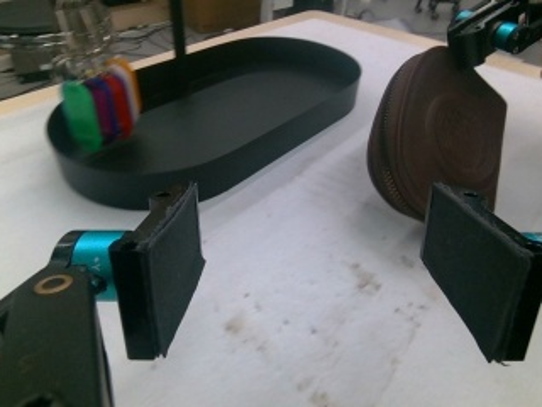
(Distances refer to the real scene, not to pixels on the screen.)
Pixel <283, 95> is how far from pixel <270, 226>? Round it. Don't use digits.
Nineteen centimetres
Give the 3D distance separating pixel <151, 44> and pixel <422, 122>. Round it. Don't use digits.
Two hundred thirty-eight centimetres
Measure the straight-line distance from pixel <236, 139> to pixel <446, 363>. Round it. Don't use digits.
Twenty-two centimetres
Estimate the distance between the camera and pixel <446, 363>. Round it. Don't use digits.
Seventeen centimetres
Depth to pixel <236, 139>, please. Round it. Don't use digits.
Thirty-one centimetres
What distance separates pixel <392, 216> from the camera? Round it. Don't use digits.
Twenty-four centimetres
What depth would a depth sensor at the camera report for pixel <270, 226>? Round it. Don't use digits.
Twenty-three centimetres
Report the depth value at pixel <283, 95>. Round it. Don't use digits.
Thirty-seven centimetres
